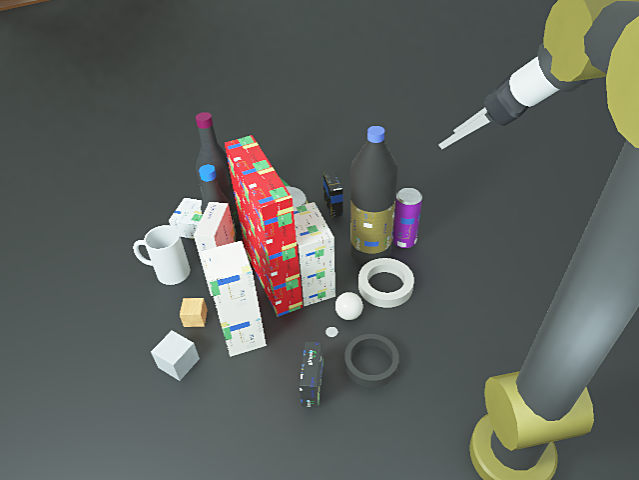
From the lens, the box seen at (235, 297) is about 35 in away.
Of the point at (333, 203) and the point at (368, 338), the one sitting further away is the point at (333, 203).
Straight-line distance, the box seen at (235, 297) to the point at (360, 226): 12 in.
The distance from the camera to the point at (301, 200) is 43 in.
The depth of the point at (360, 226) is 42 in.
